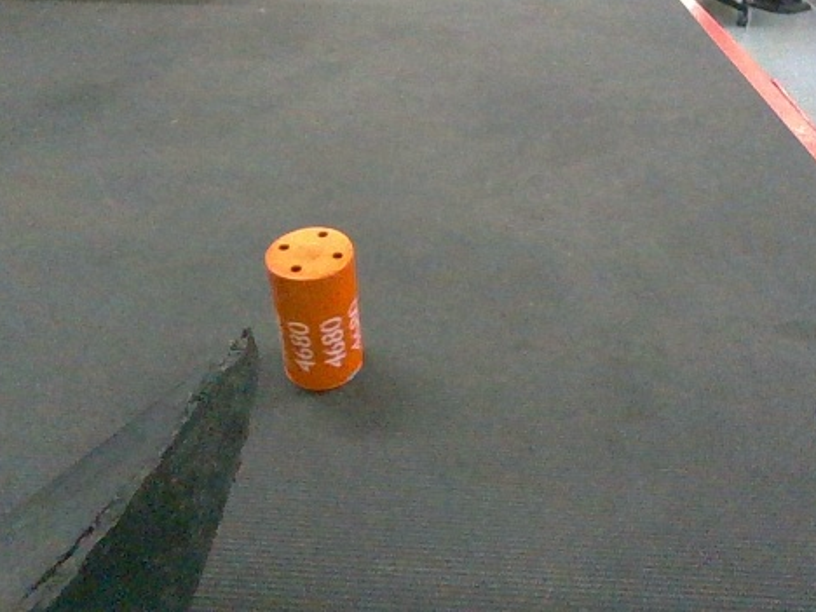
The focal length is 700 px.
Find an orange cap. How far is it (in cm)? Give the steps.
Pixel: (314, 311)
Opposite edges: (304, 229), (334, 388)
Size in the image = √((334 - 304)² + (388 - 229)²) = 162 px
True size ≈ 9.0 cm
Distance from the camera = focal length · true size / size in the image = 700 · 9.0 / 162 = 38.9 cm
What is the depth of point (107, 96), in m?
0.752
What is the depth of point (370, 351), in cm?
41.3
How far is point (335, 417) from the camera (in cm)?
37.1
